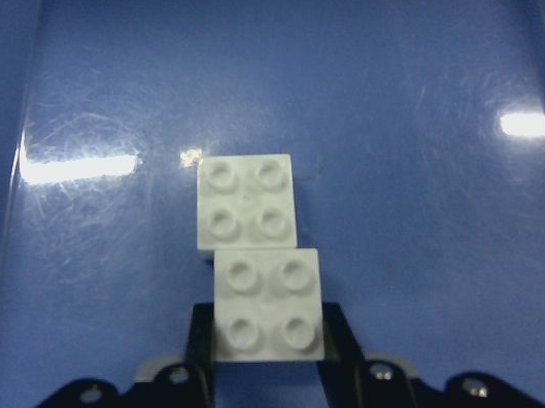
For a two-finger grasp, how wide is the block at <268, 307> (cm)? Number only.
3.2
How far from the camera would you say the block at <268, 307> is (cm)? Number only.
14.3
